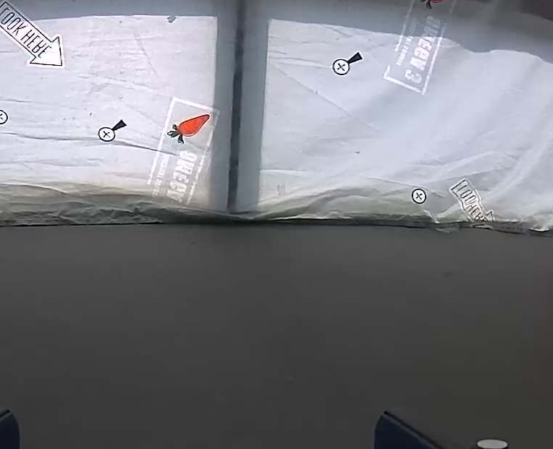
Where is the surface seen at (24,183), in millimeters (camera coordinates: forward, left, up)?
(880, 441, 81)

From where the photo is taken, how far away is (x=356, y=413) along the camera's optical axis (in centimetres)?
50.8

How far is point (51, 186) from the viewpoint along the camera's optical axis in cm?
89.3

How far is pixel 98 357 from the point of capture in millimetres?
548

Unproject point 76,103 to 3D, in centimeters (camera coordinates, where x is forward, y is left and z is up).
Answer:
(83.1, 32.2, 20.7)

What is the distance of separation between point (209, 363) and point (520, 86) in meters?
0.78

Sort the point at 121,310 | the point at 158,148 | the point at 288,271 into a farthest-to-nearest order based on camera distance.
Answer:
the point at 158,148 → the point at 288,271 → the point at 121,310

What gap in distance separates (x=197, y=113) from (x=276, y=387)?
1.650 ft

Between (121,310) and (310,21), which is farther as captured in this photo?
(310,21)

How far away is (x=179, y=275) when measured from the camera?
74.4 centimetres

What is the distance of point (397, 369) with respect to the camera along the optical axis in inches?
22.79

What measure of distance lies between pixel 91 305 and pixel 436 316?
45.3cm

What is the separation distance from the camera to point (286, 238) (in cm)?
89.2

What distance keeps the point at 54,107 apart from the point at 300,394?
616 mm

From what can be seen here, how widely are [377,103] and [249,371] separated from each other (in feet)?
1.79

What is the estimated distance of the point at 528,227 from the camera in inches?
41.33

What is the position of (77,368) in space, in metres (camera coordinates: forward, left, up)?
(0.526, 0.209, -0.151)

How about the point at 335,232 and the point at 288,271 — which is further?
the point at 335,232

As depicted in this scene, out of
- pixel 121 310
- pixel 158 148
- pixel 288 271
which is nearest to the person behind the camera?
pixel 121 310

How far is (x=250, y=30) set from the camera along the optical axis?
32.39 inches

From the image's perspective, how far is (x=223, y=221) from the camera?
3.047ft

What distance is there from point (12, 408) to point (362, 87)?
719mm

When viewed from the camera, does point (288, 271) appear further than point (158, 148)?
No
